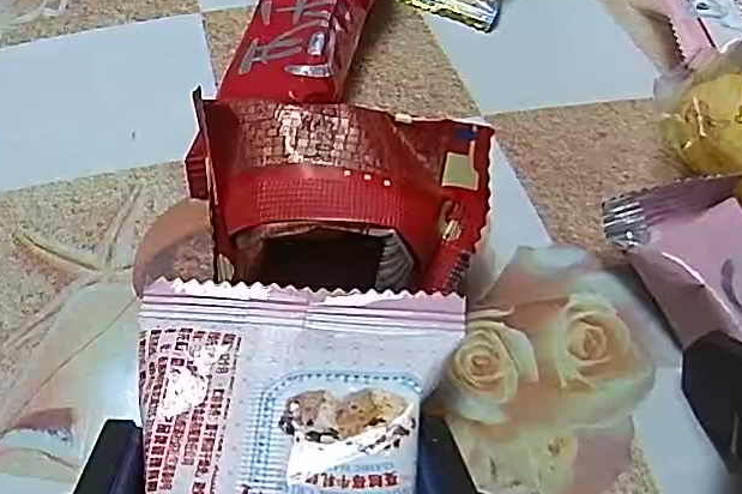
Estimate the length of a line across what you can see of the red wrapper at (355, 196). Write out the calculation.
Actual span ~ 5.4 cm
Edge pixels: (209, 188), (488, 205)
Span in the image = sqrt((488 - 209)**2 + (205 - 188)**2) = 280 px
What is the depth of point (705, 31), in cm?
18.1
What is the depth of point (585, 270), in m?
0.15
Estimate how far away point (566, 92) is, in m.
0.19
